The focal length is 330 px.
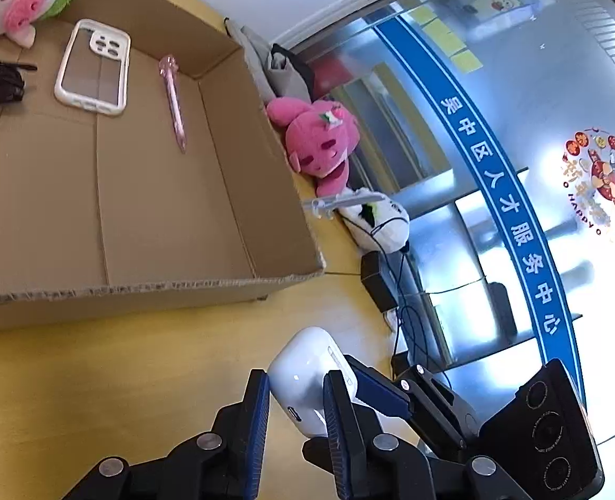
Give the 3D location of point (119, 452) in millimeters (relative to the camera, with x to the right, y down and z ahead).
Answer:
(-109, 113, 136)

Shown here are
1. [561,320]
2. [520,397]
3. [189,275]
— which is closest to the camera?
[520,397]

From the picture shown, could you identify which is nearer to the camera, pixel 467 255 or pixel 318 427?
pixel 318 427

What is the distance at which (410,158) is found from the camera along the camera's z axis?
823mm

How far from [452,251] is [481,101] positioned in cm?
42.8

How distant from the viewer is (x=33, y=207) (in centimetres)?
14.7

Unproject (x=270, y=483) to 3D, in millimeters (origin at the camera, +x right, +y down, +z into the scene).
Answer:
(-30, 194, 218)

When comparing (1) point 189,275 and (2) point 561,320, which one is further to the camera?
(2) point 561,320

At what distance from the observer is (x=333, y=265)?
556 millimetres

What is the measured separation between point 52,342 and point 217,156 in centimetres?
28.6

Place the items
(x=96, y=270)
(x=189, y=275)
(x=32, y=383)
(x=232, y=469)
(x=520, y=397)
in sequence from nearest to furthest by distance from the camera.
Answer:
(x=232, y=469) → (x=32, y=383) → (x=520, y=397) → (x=96, y=270) → (x=189, y=275)

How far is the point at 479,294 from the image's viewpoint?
2.373ft

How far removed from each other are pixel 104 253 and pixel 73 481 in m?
0.14

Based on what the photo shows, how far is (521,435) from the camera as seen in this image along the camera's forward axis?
133 mm

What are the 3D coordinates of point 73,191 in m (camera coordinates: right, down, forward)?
(-0.161, -0.047, 0.180)

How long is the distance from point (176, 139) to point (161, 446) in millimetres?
287

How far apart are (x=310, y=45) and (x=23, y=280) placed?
1080 mm

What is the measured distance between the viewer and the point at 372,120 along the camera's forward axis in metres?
0.88

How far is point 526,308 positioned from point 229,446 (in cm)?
81.4

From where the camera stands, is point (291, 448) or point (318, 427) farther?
point (291, 448)

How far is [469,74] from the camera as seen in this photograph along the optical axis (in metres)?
0.74

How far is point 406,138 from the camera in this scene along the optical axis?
2.720 ft

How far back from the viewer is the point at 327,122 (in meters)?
0.54
